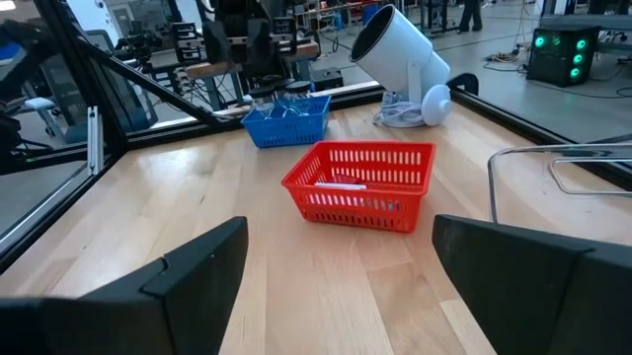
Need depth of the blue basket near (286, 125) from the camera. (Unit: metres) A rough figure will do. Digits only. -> 0.6
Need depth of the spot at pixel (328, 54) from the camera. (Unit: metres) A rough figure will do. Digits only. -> 4.6
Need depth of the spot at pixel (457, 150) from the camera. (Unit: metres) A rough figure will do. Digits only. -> 0.5
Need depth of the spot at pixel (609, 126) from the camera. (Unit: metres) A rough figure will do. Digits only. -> 2.2
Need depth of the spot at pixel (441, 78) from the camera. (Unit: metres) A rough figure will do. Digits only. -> 0.5
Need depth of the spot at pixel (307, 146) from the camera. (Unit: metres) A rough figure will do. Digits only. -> 0.6
